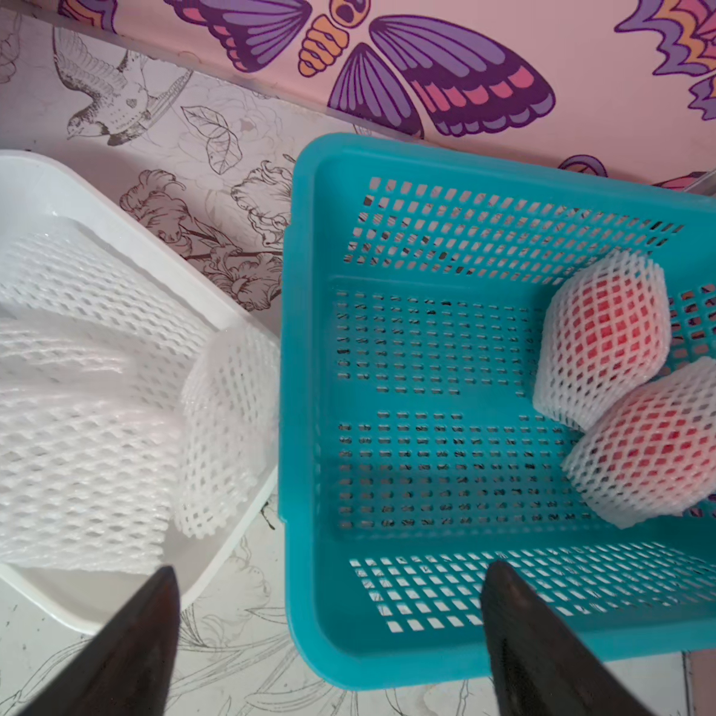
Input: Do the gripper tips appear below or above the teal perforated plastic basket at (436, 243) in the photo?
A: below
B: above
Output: A
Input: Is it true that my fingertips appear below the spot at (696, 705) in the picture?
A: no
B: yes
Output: A
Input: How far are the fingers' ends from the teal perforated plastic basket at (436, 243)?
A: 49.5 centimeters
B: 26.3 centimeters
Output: B
